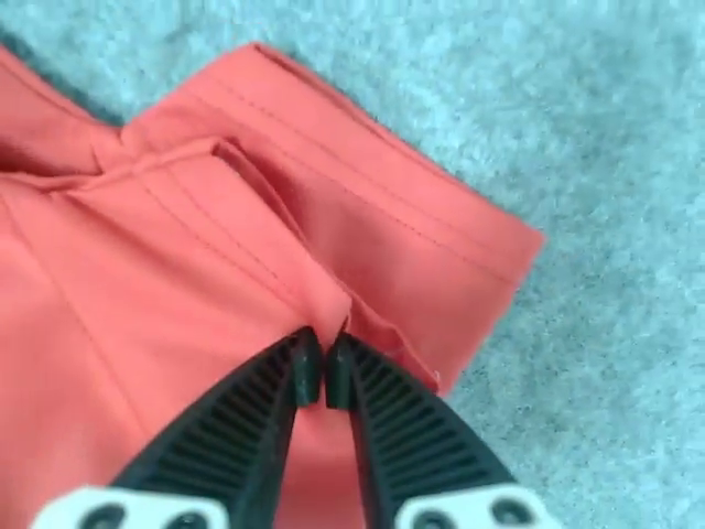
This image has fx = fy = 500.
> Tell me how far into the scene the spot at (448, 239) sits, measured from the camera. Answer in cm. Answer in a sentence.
Along the camera's viewing axis, the spot at (448, 239) is 13.9 cm out.
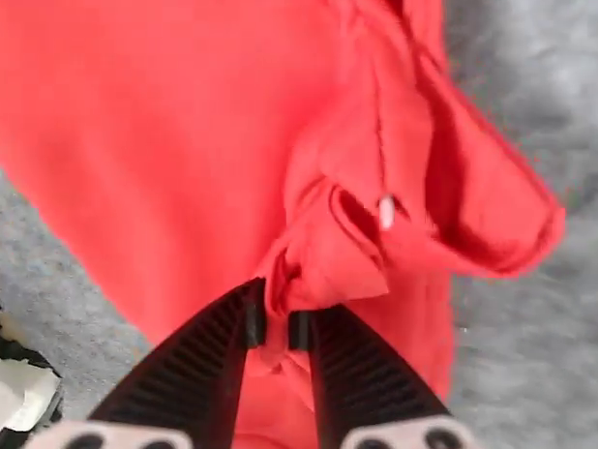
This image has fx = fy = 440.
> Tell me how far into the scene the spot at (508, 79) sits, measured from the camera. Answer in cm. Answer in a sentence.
Along the camera's viewing axis, the spot at (508, 79) is 10.5 cm out.
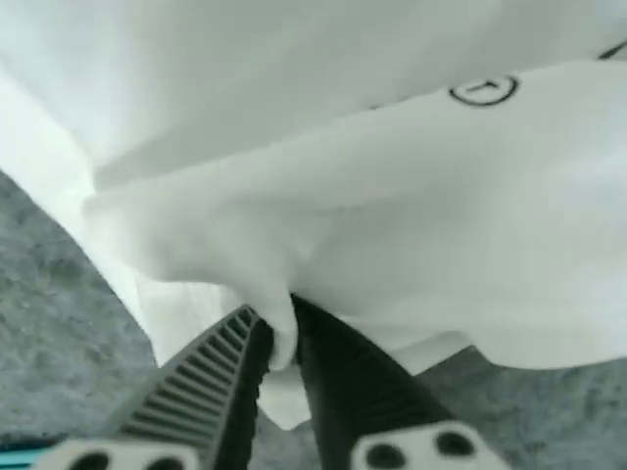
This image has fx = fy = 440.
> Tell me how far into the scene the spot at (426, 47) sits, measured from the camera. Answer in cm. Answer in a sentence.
Along the camera's viewing axis, the spot at (426, 47) is 10.3 cm out.
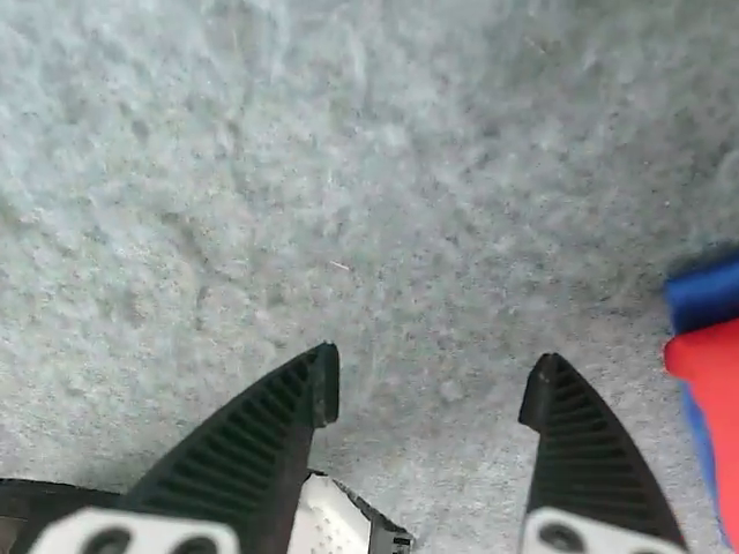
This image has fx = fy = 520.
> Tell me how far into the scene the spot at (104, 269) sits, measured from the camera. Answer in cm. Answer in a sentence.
Along the camera's viewing axis, the spot at (104, 269) is 19.6 cm out.
